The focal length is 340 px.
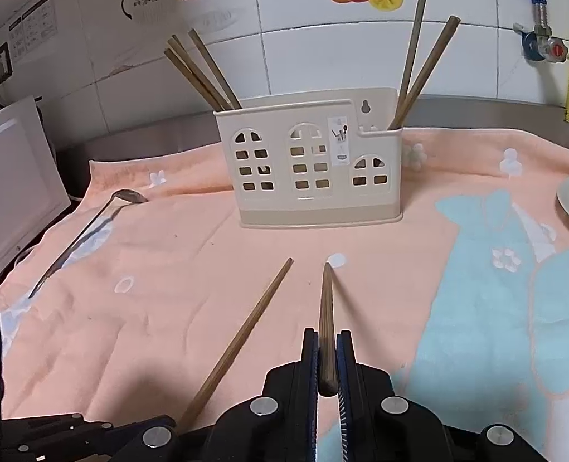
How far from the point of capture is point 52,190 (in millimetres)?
551

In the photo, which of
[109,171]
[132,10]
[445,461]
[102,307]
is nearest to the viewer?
[445,461]

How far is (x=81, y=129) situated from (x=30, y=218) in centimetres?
20.6

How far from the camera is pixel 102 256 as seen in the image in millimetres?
410

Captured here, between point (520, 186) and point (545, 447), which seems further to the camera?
point (520, 186)

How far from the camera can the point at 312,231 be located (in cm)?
38.8

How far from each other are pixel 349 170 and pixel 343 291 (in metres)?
0.130

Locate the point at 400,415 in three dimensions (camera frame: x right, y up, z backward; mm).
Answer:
(27, -44, -70)

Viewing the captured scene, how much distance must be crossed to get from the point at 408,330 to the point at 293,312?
9.7 cm

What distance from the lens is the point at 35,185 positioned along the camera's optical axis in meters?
0.510

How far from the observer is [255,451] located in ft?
0.207

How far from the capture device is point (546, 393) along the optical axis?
16.5 centimetres

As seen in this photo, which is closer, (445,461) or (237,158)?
(445,461)

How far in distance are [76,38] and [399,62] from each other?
0.570 meters

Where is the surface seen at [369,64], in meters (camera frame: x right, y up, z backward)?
(0.112, 0.232, -0.427)

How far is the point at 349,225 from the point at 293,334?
6.34 inches

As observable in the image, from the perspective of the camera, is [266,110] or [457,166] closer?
[266,110]

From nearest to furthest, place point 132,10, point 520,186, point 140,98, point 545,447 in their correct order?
1. point 545,447
2. point 520,186
3. point 132,10
4. point 140,98

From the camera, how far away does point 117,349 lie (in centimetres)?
27.5

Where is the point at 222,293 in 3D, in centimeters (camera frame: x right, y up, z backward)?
(-6.0, -5.9, -32.1)

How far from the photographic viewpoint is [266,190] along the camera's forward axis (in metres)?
0.384

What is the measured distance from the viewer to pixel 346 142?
0.334m

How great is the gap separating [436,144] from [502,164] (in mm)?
105
